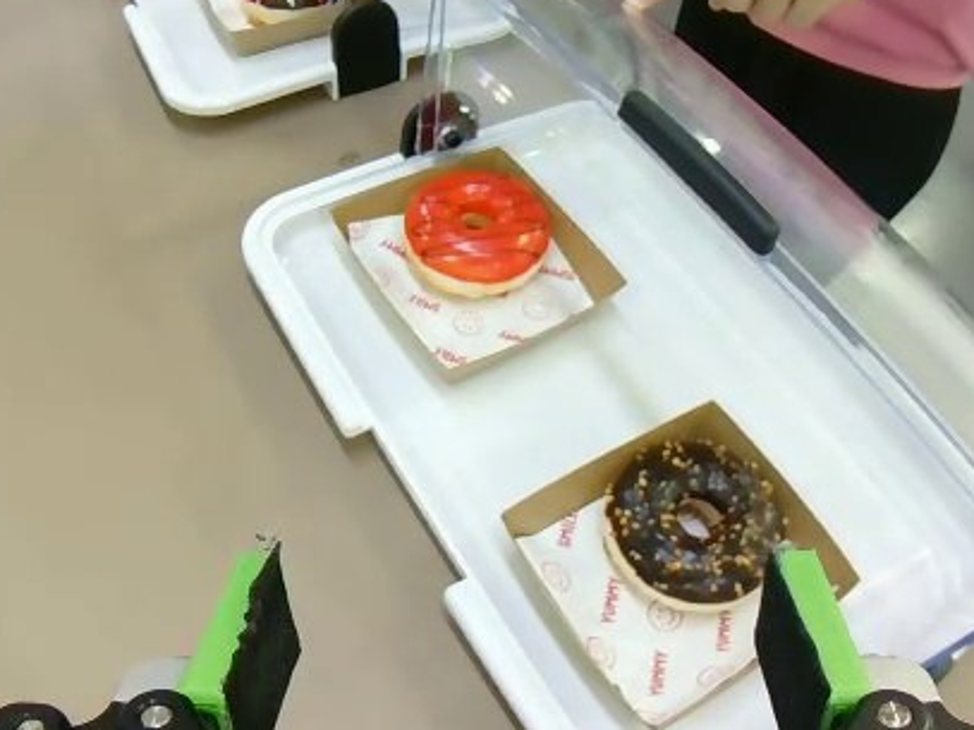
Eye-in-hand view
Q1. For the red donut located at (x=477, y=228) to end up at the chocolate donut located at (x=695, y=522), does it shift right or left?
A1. right

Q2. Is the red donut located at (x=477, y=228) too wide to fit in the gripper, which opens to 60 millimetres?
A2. yes

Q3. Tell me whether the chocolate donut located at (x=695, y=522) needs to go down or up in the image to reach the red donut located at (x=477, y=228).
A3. up

